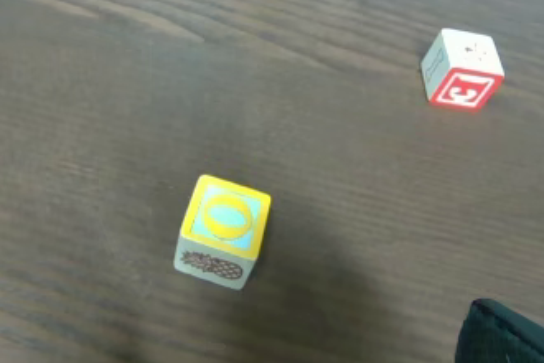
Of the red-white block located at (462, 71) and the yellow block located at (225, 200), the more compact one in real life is the yellow block.
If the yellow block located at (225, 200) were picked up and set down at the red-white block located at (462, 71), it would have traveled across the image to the right.
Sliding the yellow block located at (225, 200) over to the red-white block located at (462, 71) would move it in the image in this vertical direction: up.
